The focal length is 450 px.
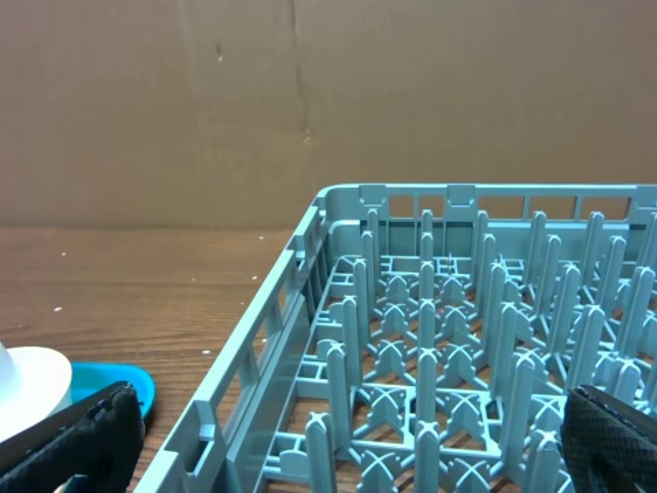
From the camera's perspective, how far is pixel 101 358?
41.8 cm

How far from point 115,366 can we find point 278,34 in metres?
0.414

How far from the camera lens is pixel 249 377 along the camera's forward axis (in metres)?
0.270

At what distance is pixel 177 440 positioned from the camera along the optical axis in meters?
0.199

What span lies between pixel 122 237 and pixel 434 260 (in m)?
0.463

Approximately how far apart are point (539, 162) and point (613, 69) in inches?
5.17

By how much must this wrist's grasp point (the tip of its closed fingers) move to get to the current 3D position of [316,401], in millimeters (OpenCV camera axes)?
(-13, 85, 249)

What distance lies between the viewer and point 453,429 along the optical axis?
295mm

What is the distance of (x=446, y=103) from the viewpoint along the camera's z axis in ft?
1.802

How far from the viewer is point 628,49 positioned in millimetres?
490

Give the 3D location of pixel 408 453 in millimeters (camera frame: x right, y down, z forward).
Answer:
(50, 129, 274)

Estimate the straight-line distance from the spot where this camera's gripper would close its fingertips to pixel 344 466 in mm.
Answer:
221

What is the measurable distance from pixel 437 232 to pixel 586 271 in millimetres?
154

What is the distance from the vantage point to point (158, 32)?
56.9 centimetres

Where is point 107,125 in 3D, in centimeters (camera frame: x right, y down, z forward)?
(-31.2, -17.1, 64.0)

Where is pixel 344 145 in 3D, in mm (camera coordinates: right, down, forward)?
(22, -135, 595)

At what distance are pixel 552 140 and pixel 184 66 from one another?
48.3 cm

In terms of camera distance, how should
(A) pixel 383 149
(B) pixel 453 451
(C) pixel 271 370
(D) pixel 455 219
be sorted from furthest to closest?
(A) pixel 383 149, (D) pixel 455 219, (C) pixel 271 370, (B) pixel 453 451

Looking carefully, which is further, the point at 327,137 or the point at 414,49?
the point at 327,137

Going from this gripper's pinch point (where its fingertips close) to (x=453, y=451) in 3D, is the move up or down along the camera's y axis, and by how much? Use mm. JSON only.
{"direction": "down", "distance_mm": 91}

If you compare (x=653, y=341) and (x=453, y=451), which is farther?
(x=653, y=341)

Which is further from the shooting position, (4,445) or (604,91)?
(604,91)

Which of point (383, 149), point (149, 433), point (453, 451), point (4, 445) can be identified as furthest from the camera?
point (383, 149)

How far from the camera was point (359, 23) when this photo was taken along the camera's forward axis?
52.7cm

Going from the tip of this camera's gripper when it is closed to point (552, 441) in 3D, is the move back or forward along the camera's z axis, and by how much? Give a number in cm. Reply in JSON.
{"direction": "forward", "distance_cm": 9.6}

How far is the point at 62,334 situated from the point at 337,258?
0.290m

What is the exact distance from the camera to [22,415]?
28.2cm
